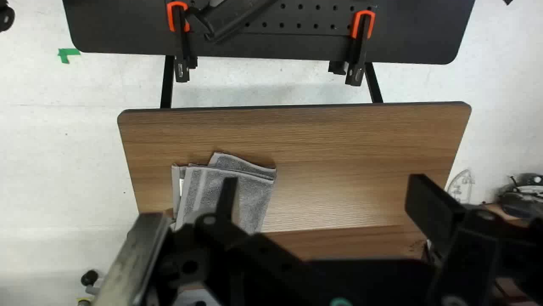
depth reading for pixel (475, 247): 91 mm
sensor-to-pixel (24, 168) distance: 1335 mm
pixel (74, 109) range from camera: 1226 mm
